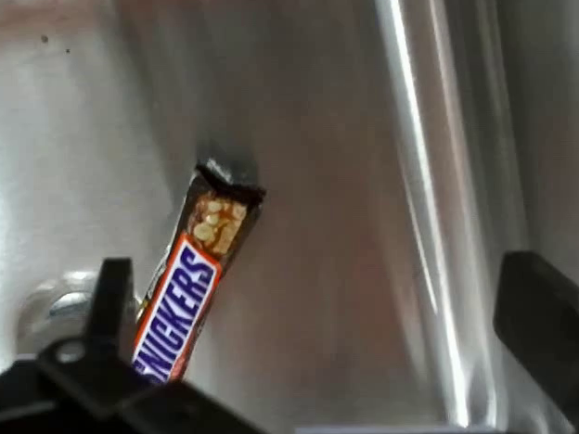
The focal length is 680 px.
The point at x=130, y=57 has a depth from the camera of 27.8 cm.
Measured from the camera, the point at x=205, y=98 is 28.7 cm away.
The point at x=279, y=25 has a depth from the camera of 27.5 cm.
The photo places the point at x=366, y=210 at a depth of 30.7 cm.
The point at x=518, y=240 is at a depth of 28.3 cm.
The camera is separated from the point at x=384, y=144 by 29.5 cm.
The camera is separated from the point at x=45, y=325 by 32.0 cm.
